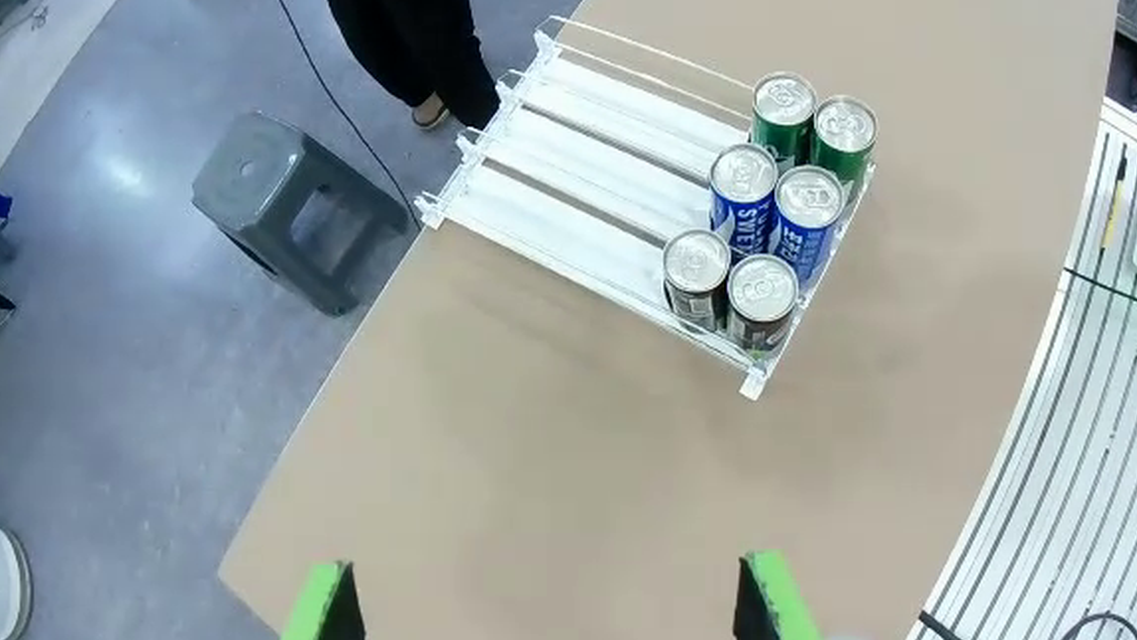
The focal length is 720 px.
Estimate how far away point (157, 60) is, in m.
2.28
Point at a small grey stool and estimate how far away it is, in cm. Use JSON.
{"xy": [266, 165], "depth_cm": 142.6}
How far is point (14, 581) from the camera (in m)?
1.68
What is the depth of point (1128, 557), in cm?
58.5
